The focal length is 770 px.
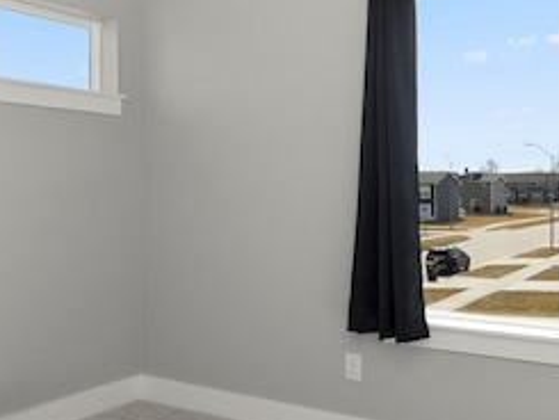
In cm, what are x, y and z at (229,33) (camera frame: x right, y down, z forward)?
(-26, -91, 392)

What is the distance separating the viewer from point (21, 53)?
3.66 m

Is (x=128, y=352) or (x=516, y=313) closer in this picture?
(x=516, y=313)

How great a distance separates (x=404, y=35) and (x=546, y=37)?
571 mm

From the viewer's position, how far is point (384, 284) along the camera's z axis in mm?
3341

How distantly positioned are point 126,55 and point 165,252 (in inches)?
43.0

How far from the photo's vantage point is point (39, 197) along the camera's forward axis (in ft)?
12.0

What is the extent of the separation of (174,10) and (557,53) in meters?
1.97

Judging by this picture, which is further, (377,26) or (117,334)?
(117,334)

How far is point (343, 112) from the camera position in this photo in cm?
360

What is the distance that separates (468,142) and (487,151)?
0.09 meters

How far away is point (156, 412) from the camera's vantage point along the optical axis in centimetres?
402

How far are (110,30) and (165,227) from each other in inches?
43.5

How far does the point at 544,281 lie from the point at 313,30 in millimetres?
1528

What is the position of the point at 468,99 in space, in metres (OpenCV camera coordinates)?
(0.83, -0.49, 3.45)

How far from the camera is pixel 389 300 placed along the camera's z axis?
3340mm

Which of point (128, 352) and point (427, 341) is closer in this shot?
point (427, 341)

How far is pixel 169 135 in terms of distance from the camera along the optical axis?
415 centimetres

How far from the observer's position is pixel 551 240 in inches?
129

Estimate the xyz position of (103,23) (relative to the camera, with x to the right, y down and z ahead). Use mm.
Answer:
(-958, -1010, 4108)

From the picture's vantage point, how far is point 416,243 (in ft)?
10.9
